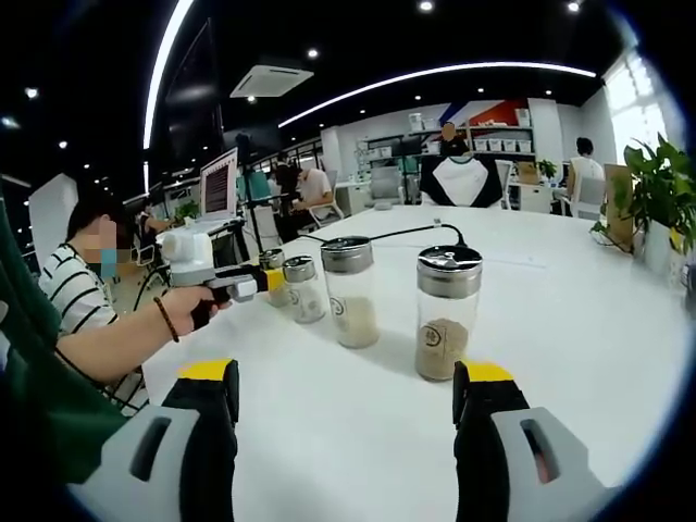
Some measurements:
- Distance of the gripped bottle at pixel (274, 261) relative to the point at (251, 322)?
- Approx. 4.1in.
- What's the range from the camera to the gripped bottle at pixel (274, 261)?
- Approx. 13.6in.
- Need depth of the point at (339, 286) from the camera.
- Approx. 9.0in.
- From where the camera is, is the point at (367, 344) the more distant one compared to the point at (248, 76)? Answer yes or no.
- No.
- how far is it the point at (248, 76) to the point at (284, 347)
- Approx. 123.0in.
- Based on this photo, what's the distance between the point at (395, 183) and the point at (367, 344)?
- Approx. 132.9in.
